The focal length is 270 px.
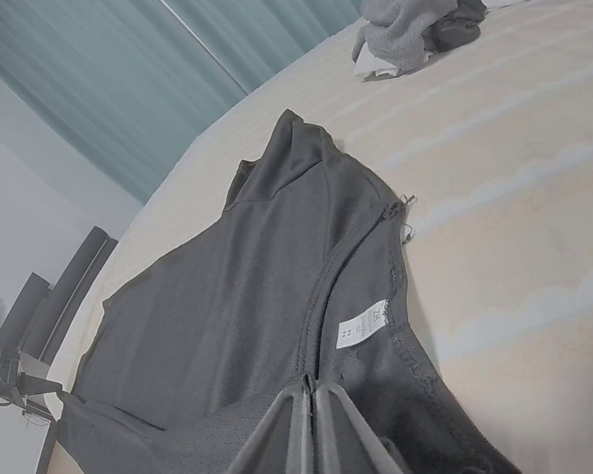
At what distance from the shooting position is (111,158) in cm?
208.8

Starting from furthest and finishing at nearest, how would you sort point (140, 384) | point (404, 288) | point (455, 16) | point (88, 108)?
1. point (88, 108)
2. point (455, 16)
3. point (140, 384)
4. point (404, 288)

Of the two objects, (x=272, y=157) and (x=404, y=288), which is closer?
(x=404, y=288)

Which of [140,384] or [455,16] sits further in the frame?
[455,16]

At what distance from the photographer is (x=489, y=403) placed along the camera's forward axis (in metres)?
0.080

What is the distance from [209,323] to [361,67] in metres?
0.378

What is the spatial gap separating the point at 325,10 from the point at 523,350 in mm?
1613

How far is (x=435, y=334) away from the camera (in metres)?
0.112

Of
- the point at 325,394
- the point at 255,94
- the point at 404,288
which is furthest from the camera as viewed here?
the point at 255,94

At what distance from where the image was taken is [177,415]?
171mm

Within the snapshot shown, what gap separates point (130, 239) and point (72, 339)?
37.5 cm

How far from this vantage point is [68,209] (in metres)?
1.875

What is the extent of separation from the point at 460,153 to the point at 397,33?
0.205m

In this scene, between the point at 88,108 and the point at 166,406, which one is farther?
the point at 88,108

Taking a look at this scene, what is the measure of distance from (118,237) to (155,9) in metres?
1.786

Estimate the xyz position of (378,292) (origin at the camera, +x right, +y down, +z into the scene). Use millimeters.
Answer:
(44, 29, 139)

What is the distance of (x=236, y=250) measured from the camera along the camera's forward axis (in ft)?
0.885

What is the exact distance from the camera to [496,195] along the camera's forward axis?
133 millimetres

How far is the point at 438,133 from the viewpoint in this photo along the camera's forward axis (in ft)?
0.642

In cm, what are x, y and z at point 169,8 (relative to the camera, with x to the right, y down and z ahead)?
(-72.5, -129.9, 119.8)

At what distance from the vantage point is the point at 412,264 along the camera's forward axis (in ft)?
0.473

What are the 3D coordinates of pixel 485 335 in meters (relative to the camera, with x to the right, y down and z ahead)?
(0.080, 0.041, 0.097)

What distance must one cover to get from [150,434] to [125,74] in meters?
2.120
